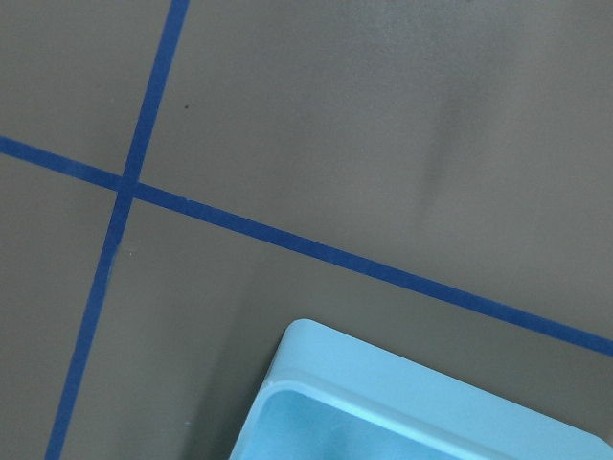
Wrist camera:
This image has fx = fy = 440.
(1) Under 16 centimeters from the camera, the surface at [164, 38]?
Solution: No.
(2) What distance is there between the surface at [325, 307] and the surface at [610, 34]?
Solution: Around 243 millimeters.
